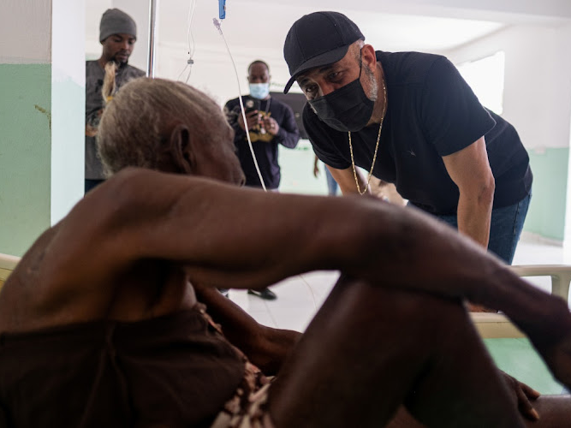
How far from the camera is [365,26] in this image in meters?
8.30

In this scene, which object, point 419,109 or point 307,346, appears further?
point 419,109

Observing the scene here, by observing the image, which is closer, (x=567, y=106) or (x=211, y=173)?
(x=211, y=173)

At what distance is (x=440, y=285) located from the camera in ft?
2.35

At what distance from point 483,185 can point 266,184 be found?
2.43m

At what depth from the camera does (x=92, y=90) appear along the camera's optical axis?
287 centimetres

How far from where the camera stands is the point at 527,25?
23.0 feet

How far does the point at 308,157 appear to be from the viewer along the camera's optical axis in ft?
32.4

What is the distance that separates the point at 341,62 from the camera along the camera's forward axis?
5.25ft

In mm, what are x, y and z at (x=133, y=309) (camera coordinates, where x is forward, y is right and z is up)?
(818, -232, -146)

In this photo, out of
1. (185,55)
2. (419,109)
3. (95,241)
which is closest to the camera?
(95,241)

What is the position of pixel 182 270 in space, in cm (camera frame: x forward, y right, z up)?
(88, -17, -9)

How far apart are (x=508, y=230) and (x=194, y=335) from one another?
4.50 ft

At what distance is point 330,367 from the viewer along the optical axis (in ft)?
2.44

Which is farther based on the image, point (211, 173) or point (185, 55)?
point (185, 55)

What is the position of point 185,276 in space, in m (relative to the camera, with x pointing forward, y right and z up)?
(0.91, -0.17, -0.10)

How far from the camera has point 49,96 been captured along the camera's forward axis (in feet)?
6.53

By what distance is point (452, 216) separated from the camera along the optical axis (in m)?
1.88

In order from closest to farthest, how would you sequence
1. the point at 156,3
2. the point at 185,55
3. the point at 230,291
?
the point at 156,3 < the point at 230,291 < the point at 185,55

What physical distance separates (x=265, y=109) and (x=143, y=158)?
10.5ft

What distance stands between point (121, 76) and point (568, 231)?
5.84m

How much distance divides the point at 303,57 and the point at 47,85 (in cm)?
102

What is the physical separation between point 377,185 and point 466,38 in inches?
180
